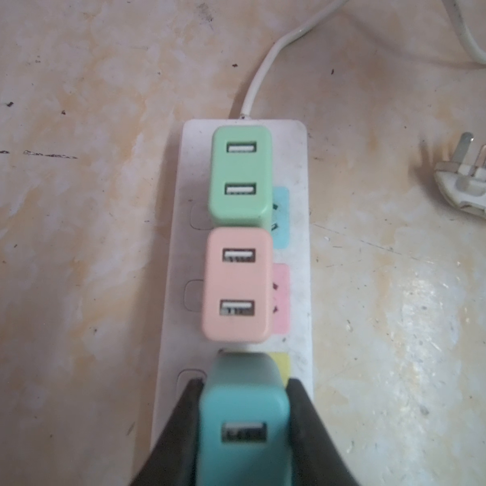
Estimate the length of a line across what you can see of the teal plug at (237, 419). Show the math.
Physical size ~ 2.4 cm
Edge pixels: (199, 419), (289, 419)
Size in pixels = 289 - 199 = 90 px
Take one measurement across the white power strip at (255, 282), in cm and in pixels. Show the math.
Physical size ~ 7.7 cm
Edge pixels: (166, 282), (310, 283)
Size in pixels = sqrt((310 - 166)**2 + (283 - 282)**2) = 144 px
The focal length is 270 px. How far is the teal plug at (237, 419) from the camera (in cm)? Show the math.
Distance = focal length * physical size / size in pixels = 270 * 2.4 / 90 = 7.2 cm
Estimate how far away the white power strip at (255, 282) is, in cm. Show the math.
Distance = focal length * physical size / size in pixels = 270 * 7.7 / 144 = 14.4 cm
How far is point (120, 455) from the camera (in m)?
0.154
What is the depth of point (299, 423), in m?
0.073
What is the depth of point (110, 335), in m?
0.170
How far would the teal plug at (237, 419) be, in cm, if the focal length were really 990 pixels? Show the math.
Distance = focal length * physical size / size in pixels = 990 * 2.4 / 90 = 26.4 cm
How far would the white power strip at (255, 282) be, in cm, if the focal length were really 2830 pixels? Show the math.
Distance = focal length * physical size / size in pixels = 2830 * 7.7 / 144 = 151.3 cm
